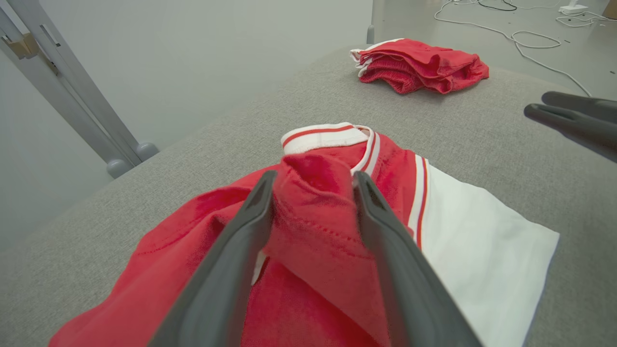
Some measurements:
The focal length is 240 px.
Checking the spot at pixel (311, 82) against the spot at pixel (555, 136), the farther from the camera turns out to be the spot at pixel (311, 82).
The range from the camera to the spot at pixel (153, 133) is 54.3 centimeters.
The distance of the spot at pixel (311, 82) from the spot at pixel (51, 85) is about 45.0 centimeters.
